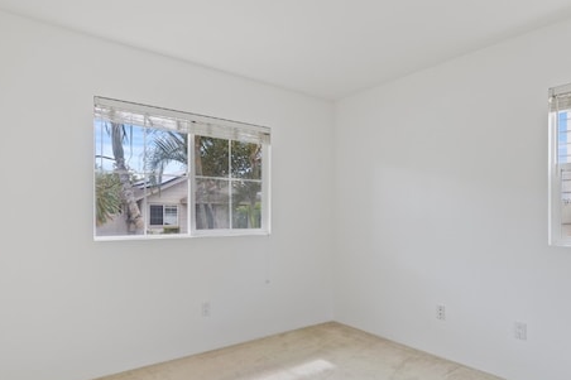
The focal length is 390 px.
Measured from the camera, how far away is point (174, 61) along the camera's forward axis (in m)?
3.27

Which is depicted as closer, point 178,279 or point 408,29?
point 408,29

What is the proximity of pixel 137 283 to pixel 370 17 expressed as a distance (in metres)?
2.54

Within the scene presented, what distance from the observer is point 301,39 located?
2882 millimetres

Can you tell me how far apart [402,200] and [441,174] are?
450 mm

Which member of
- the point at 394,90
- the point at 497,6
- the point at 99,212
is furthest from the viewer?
the point at 394,90

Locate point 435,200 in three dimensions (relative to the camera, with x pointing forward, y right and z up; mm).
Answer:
(3235, 1284, -91)

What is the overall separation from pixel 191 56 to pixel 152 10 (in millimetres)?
679

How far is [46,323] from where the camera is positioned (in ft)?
8.57

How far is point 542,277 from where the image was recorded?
2.50 meters

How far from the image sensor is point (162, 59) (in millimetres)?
3202

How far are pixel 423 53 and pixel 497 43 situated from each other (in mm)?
521

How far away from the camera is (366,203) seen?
3879mm

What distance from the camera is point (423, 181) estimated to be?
11.0 ft

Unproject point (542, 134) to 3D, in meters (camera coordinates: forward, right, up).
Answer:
(2.57, 1.75, 0.38)

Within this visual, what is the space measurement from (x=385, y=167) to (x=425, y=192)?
513 millimetres

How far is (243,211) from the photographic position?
373 centimetres

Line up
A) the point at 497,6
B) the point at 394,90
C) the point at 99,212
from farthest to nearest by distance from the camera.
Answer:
the point at 394,90 > the point at 99,212 > the point at 497,6

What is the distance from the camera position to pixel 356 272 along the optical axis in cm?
395

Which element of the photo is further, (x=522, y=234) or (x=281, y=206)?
(x=281, y=206)

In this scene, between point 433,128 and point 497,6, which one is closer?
point 497,6

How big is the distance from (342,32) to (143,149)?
1790mm

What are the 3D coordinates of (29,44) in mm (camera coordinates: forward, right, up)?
(2677, -1663, 939)
